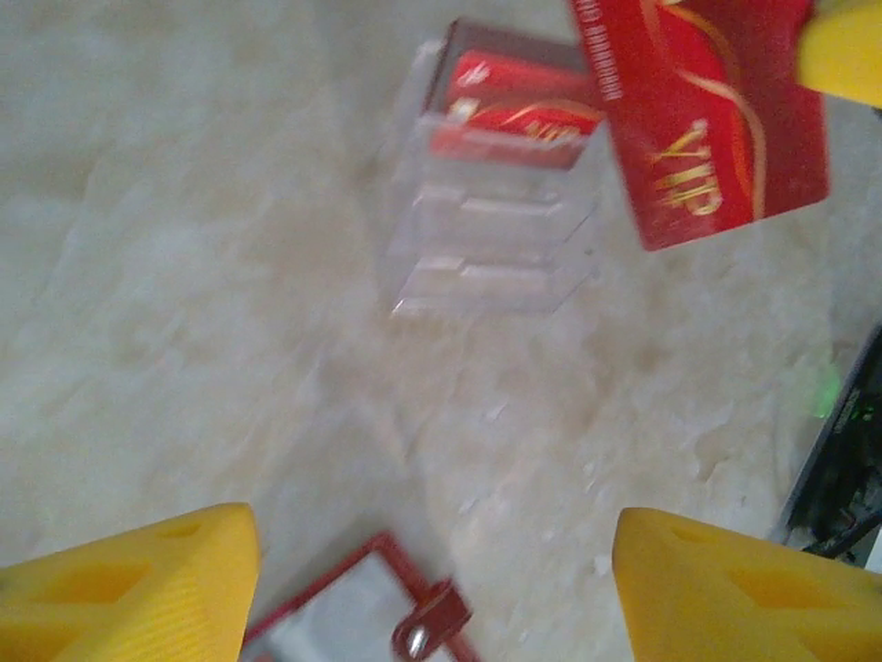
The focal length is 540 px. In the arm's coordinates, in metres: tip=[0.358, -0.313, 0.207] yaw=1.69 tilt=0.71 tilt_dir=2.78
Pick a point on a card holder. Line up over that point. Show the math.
Card holder: pixel (361, 624)
Spot straight below the gripper: (293, 463)
Offset right in the picture ≈ 0.037 m
Offset up in the picture ≈ -0.080 m
Picture right, in the arm's axes = (cos(yaw), sin(yaw)) = (cos(1.69), sin(1.69)) = (-0.119, 0.993)
Picture up, in the arm's axes = (-sin(yaw), cos(yaw)) = (-0.993, -0.119)
Move = offset right × picture right + offset up × picture up = 0.037 × (-0.119, 0.993) + (-0.080) × (-0.993, -0.119) = (0.075, 0.046) m
Goal = tip + move = (0.358, -0.313) + (0.075, 0.046) = (0.433, -0.267) m
Distance to move = √(0.075² + 0.046²) = 0.088 m
Lined up already (within 0.02 m)? 0.088 ≥ 0.02, so no
